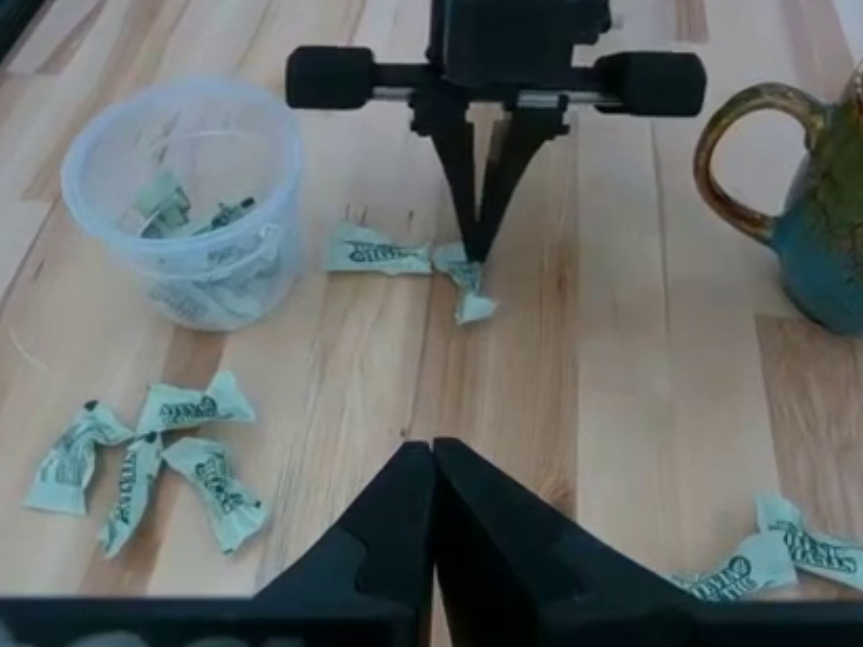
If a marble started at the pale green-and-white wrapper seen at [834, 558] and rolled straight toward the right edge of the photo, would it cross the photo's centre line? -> no
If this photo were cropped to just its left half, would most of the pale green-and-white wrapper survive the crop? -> no
